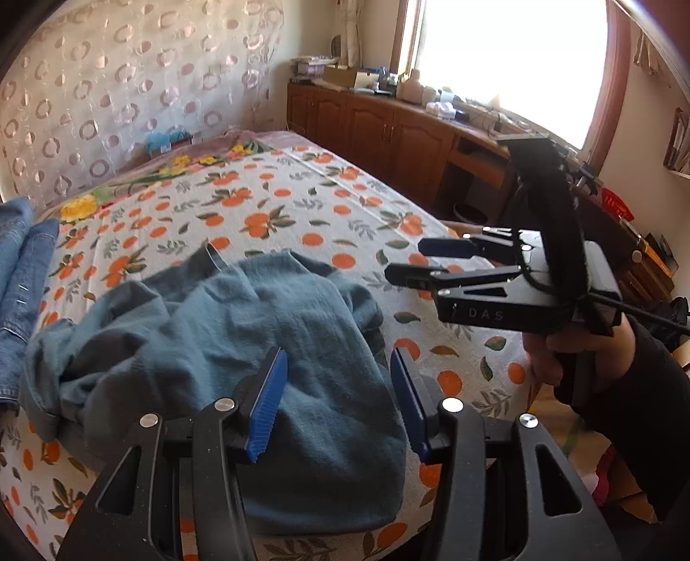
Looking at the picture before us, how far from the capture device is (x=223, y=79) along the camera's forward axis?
1.307 metres

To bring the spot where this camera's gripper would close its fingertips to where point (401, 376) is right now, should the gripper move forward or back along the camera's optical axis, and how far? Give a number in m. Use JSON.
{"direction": "back", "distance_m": 0.035}

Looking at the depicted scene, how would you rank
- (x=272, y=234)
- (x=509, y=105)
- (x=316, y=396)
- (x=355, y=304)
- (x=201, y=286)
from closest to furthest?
(x=316, y=396) → (x=201, y=286) → (x=355, y=304) → (x=272, y=234) → (x=509, y=105)

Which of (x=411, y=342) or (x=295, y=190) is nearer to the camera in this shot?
(x=411, y=342)

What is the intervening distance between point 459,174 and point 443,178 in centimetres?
13.7

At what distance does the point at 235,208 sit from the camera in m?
0.275

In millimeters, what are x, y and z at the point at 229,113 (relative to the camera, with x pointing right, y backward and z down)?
(-803, -1522, -1303)

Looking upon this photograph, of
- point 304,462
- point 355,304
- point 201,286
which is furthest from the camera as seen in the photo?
point 355,304

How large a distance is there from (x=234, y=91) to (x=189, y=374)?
210.0cm

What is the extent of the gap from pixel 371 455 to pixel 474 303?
9.9 centimetres

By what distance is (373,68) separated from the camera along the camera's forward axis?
55.30 inches

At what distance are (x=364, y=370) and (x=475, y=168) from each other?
4.001 ft

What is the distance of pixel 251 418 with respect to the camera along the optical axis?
69 mm

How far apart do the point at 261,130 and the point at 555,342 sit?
87.85 inches

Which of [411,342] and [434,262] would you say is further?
[434,262]

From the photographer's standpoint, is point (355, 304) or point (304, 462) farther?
point (355, 304)

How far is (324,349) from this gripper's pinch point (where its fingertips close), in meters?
0.008

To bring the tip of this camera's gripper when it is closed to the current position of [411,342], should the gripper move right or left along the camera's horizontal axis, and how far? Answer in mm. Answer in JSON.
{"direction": "right", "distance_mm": 54}

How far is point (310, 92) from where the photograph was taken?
151.7 cm

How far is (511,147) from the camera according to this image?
0.317 feet

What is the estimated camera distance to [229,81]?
52.83 inches

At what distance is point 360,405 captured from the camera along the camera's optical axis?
116mm

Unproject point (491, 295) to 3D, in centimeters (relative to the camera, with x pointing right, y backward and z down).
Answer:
(9.3, -14.3, 0.3)

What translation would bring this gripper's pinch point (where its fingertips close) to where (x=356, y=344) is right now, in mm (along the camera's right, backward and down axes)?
(10, -4, -7)

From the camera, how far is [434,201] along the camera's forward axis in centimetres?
125.6

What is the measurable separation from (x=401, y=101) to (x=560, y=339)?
64.55 inches

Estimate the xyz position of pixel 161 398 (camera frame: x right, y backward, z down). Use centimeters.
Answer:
(-8.0, -9.4, 4.9)
